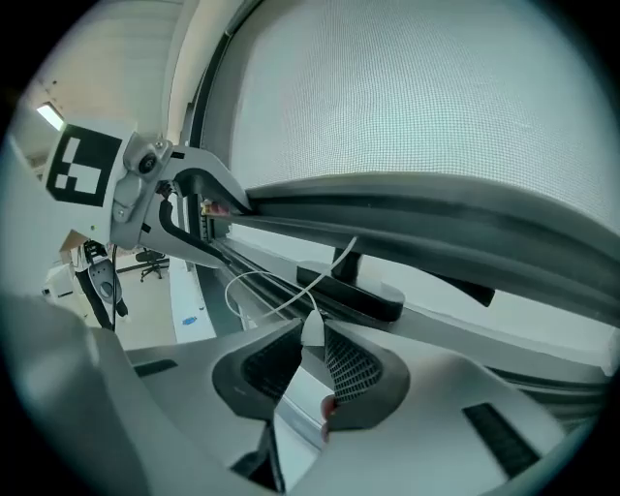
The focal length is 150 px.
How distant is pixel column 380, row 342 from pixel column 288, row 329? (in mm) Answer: Approximately 58 mm
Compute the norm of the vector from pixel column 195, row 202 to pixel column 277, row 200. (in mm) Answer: Approximately 369 mm
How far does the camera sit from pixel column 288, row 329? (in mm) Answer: Approximately 90 mm
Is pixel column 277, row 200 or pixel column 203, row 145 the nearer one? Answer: Pixel column 277, row 200
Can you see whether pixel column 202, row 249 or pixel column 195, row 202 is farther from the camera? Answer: Pixel column 195, row 202
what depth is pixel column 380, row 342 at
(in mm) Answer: Approximately 67 mm
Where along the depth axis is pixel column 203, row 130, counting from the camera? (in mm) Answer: Approximately 285 mm
